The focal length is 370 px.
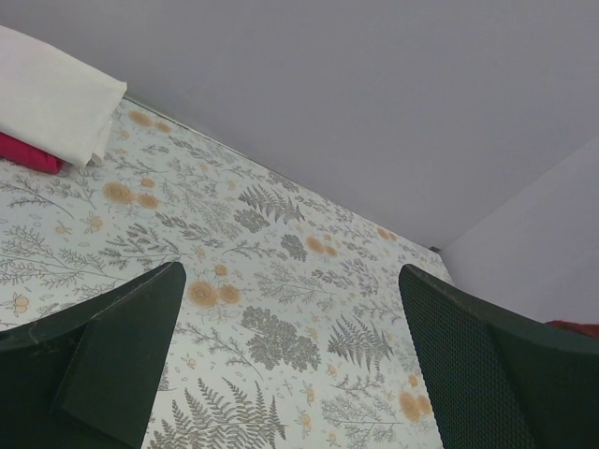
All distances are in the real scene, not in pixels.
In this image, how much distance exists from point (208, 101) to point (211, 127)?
5.6 cm

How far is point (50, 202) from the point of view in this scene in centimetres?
42.6

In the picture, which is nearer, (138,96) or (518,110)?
(138,96)

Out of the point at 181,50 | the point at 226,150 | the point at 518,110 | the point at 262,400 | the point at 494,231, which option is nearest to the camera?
the point at 262,400

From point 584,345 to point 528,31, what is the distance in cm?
84.0

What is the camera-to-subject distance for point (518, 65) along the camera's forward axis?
73.6 centimetres

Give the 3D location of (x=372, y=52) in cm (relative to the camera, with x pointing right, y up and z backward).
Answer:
(15.1, 33.0, -68.8)

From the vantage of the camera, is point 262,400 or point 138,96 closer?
point 262,400

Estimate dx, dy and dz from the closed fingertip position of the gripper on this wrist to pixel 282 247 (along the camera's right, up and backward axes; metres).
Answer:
(-0.016, -0.016, -0.490)

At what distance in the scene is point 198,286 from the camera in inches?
18.72

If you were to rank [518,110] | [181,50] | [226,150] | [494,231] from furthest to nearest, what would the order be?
[494,231], [518,110], [226,150], [181,50]

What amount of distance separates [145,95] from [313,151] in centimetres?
35.8

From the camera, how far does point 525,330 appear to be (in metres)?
0.081

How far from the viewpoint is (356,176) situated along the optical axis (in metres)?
0.880

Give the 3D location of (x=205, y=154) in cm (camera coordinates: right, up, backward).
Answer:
(-16.2, 13.7, -68.5)

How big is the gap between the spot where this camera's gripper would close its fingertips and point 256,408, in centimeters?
32.4

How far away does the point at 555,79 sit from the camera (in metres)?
0.765

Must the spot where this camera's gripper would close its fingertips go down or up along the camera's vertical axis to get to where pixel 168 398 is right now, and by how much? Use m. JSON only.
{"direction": "down", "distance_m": 0.151}

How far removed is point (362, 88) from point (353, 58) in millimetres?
64

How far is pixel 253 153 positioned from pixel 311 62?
22.7 cm

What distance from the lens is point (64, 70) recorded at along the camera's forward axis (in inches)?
20.21

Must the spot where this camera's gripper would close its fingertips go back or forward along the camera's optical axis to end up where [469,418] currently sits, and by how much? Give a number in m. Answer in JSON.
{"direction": "back", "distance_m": 0.059}

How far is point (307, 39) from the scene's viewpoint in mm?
661

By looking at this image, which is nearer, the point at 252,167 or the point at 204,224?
the point at 204,224

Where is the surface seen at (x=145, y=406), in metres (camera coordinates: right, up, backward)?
(-0.046, -0.056, -0.114)

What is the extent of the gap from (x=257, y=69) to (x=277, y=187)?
230 millimetres

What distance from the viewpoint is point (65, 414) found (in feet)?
0.242
